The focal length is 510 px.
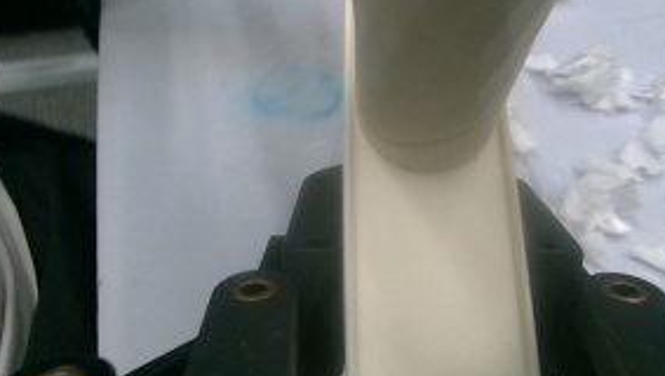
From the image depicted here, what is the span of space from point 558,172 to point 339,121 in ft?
0.385

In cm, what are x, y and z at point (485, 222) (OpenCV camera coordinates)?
(2.5, 0.6, 8.2)

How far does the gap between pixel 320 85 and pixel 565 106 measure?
141mm

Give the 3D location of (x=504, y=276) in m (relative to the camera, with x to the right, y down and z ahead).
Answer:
(0.026, 0.014, 0.076)

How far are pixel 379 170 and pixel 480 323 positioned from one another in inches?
1.20

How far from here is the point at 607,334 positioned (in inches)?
2.40

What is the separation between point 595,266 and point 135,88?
0.254 meters

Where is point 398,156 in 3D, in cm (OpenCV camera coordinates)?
(1.2, -0.5, 8.9)

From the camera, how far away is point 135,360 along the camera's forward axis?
0.196m

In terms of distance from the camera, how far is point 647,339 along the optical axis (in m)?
0.059

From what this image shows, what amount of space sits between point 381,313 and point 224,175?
18.7cm

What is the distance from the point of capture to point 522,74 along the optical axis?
0.993ft

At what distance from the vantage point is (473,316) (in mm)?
74

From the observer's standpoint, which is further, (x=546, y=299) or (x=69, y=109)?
(x=69, y=109)

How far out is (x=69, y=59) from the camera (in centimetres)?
124.8

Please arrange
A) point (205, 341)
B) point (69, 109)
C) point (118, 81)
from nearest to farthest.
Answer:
1. point (205, 341)
2. point (118, 81)
3. point (69, 109)

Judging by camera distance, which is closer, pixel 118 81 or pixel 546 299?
pixel 546 299

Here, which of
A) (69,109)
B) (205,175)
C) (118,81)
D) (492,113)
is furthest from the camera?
(69,109)

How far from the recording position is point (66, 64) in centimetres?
124.1

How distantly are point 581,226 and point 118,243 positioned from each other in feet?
0.690

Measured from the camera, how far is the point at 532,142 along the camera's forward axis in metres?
0.268

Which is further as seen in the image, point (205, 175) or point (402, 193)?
point (205, 175)

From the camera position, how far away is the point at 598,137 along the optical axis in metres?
0.271
